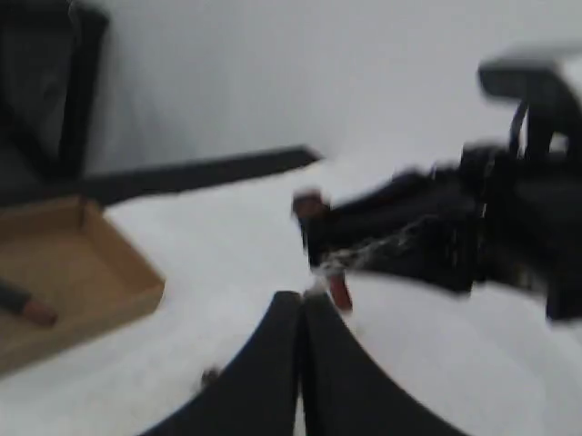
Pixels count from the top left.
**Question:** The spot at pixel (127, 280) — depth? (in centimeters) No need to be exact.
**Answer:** 46 cm.

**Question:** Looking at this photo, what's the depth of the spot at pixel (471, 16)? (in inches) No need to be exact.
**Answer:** 23 in.

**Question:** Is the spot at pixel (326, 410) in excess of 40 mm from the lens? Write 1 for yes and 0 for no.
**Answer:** 1

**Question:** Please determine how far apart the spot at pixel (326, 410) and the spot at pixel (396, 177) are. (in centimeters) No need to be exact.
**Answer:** 19 cm.

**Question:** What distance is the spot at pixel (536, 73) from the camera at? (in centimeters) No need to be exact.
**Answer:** 20 cm.

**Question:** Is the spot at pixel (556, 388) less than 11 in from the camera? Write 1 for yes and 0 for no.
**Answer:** 0

